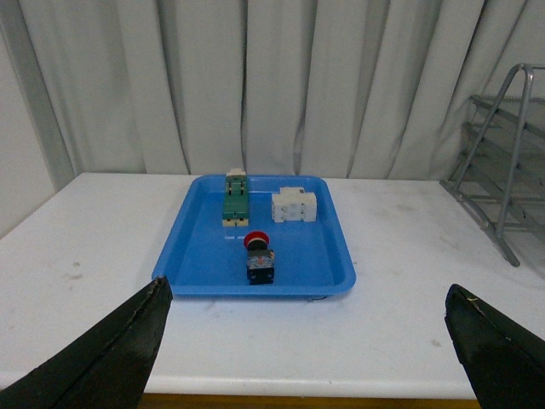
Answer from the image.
[request] Distance of the spot at (354, 249) relative to the button at pixel (260, 259)? Report lengths in mm.
[reply] 170 mm
[request] Give the pixel coordinates of the tray.
[reply] (204, 246)
[request] In this image, which is closer: the spot at (221, 244) or the spot at (130, 88)?
[reply] the spot at (221, 244)
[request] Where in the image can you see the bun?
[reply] This image doesn't seem to have a bun in it.
